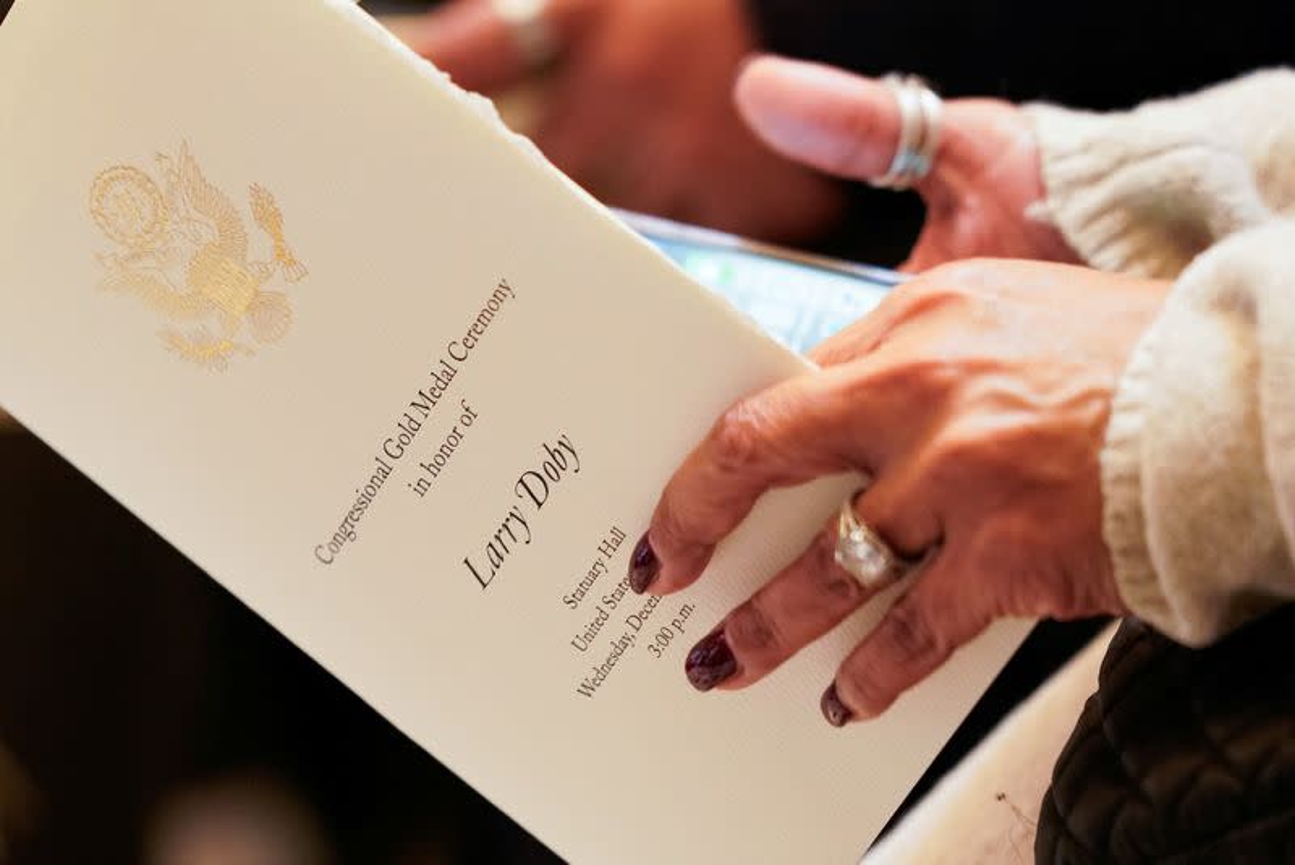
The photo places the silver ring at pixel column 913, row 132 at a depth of 14.9 inches.
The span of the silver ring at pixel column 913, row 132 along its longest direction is 0.9 inches.
